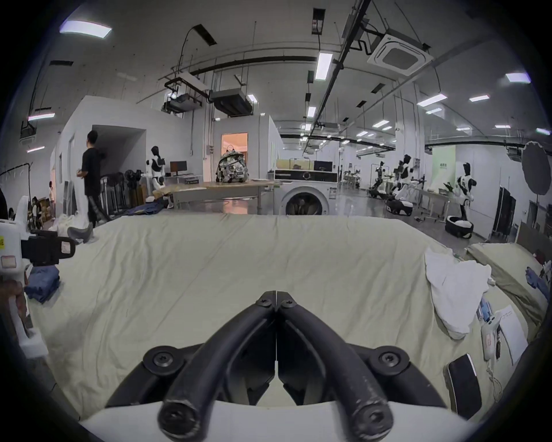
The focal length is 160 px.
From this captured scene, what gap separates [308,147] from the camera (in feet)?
24.231

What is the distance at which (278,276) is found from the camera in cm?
41.9

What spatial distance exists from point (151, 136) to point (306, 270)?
584.2 cm

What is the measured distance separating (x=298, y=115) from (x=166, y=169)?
6.429m

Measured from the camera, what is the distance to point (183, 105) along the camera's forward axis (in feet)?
14.036

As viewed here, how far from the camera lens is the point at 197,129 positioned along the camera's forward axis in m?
5.202

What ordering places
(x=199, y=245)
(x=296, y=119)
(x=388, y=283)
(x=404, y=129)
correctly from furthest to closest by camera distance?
(x=296, y=119), (x=404, y=129), (x=199, y=245), (x=388, y=283)

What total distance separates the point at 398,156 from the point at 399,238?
671.3cm

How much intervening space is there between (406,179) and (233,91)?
5655 millimetres

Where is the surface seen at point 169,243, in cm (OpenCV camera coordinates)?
(-41.8, 8.9, 55.1)

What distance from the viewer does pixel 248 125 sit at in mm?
5751

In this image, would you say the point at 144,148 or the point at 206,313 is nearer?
the point at 206,313

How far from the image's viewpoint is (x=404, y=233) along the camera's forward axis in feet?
2.241

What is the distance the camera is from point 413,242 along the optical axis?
22.66 inches

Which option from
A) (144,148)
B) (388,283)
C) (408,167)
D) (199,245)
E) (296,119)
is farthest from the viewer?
(296,119)

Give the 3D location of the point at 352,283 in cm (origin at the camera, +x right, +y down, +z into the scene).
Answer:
(20.1, 16.3, 37.7)

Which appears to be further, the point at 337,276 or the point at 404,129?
the point at 404,129

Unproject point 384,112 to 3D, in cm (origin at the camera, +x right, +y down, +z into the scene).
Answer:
(497.1, -495.9, 526.5)

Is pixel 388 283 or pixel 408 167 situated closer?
pixel 388 283

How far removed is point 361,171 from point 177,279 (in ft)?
26.213

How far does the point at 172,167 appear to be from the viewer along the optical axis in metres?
4.520

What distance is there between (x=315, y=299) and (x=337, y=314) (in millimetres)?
63

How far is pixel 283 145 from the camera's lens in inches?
299.06
